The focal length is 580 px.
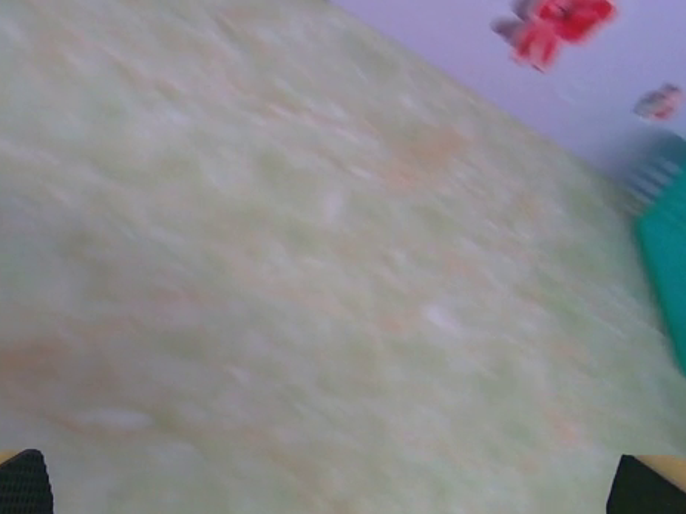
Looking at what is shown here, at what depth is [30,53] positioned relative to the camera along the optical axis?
12.37 inches

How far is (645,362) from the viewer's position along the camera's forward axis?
1.665 feet

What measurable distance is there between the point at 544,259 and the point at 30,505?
1.558ft

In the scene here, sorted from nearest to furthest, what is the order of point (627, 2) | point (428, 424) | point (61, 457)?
point (61, 457), point (428, 424), point (627, 2)

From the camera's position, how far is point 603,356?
1.560 ft

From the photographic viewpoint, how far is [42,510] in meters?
0.091

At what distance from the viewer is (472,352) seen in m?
0.387

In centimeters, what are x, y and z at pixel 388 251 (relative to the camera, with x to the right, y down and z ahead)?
(3.0, -0.3, 39.4)

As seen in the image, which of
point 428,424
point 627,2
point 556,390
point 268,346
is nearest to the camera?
point 268,346

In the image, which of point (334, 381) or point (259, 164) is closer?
point (334, 381)

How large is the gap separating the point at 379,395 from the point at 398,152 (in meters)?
0.216

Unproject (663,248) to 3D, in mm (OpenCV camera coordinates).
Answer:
(319, -8, 588)

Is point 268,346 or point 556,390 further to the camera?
point 556,390

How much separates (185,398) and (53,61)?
206 millimetres

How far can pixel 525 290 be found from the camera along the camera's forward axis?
1.521 ft

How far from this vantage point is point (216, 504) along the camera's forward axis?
0.242 meters

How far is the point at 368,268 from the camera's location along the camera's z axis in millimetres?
375

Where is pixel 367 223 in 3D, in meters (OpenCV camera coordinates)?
(0.016, -0.022, 0.398)

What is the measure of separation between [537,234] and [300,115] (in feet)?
0.792

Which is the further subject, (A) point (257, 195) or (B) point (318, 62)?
(B) point (318, 62)

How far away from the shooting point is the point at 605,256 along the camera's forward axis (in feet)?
1.883

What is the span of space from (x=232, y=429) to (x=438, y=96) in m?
0.398

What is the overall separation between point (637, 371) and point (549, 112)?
28.2cm
